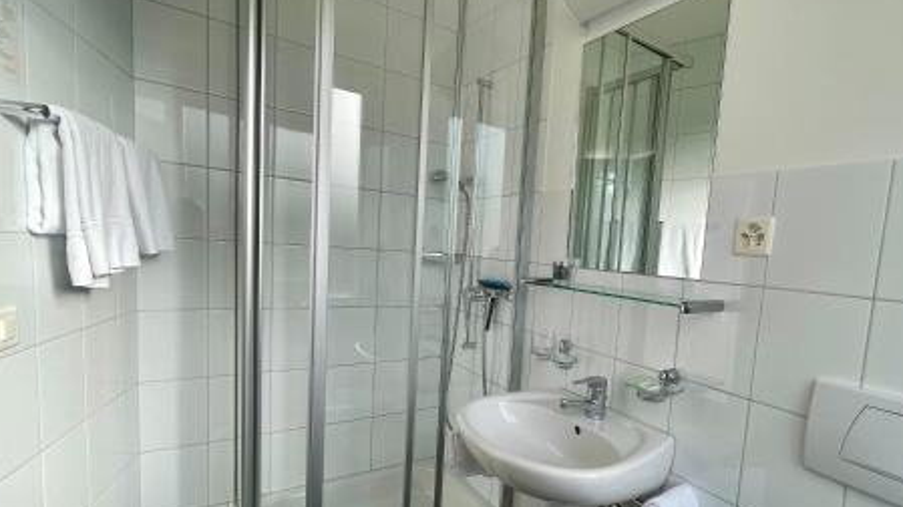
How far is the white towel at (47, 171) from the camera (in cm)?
102.0
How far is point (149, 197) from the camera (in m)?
1.382
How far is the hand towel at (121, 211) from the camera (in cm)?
120.6
